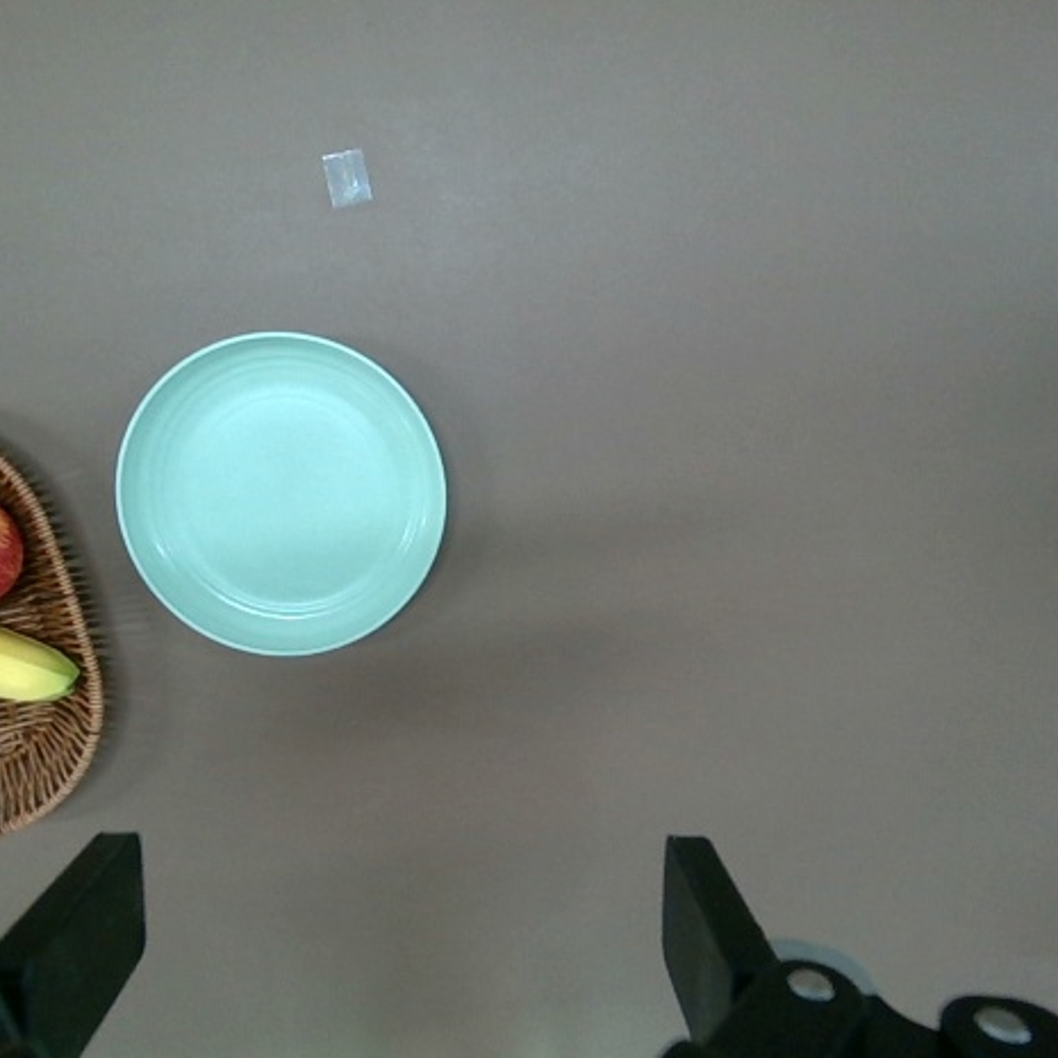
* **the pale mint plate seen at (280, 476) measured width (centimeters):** 19.4
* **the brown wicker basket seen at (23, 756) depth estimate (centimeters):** 56.3
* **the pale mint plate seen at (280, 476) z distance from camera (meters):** 0.542
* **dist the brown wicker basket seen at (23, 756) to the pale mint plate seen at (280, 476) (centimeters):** 24.8
